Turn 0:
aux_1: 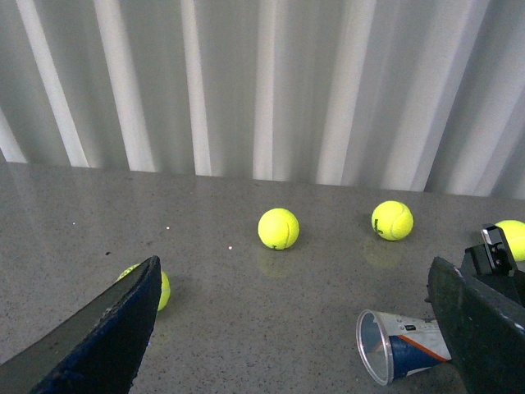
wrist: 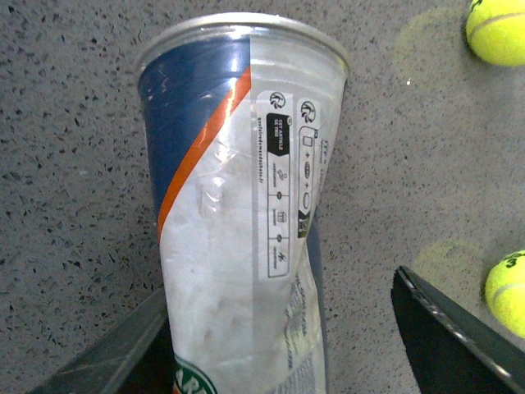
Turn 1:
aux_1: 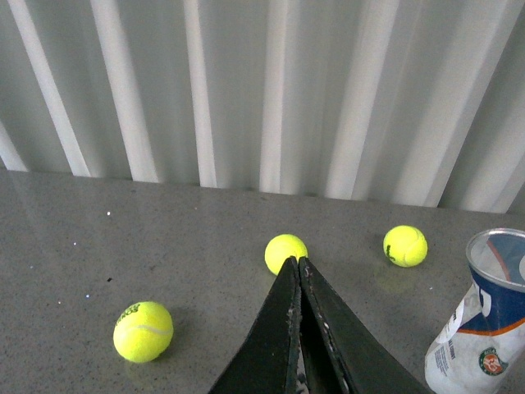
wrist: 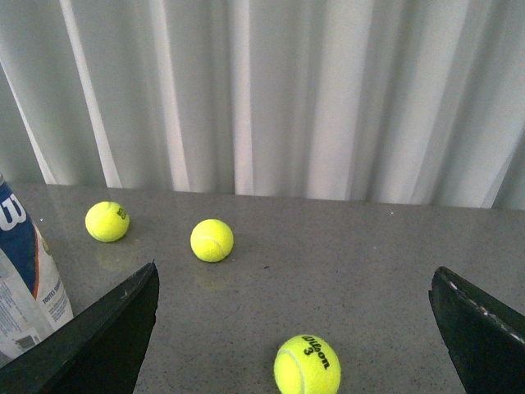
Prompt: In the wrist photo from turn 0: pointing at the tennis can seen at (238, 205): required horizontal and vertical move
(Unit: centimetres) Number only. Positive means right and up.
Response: (-1.3, +3.5)

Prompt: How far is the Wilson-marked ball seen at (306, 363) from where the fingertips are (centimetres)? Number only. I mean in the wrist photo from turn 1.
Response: 25.0

